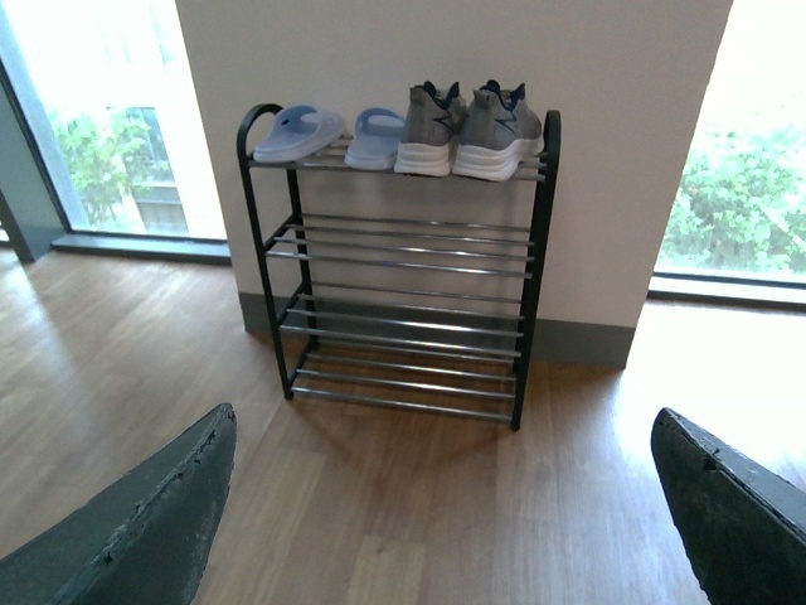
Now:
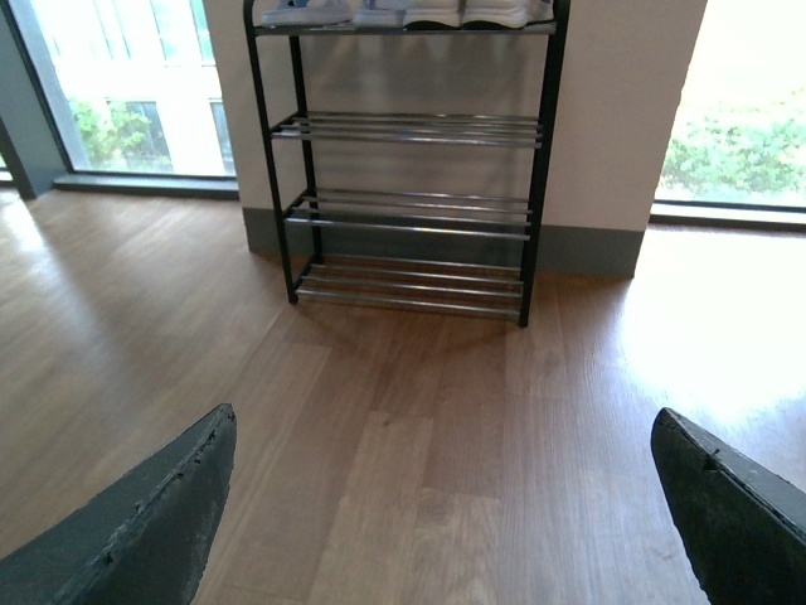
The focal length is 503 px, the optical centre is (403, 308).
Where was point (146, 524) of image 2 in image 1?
on the gripper
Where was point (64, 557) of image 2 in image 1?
on the gripper
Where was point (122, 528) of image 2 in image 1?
on the gripper
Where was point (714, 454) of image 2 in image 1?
on the gripper
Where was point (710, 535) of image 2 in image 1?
on the gripper
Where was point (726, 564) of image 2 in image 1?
on the gripper
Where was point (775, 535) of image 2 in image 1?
on the gripper
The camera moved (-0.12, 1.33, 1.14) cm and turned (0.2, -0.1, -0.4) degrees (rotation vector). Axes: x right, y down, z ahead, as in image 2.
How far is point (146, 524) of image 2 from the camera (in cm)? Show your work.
In image 1: it moves with the camera, so can't triangulate
Depth ~ 6.9 cm
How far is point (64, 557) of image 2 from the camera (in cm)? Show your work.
In image 1: it moves with the camera, so can't triangulate
Depth ~ 6.1 cm
